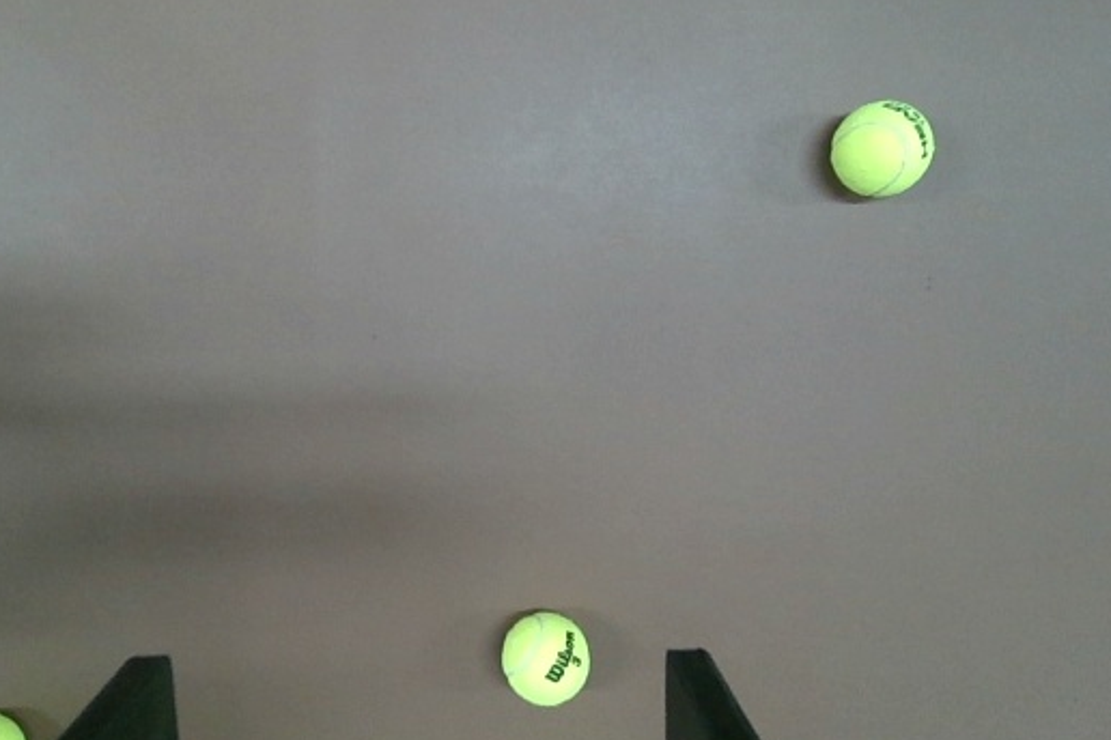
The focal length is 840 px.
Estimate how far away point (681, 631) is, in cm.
67.4
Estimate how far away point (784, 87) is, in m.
0.613
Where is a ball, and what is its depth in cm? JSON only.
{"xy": [886, 143], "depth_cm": 56.8}
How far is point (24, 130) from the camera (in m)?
0.624
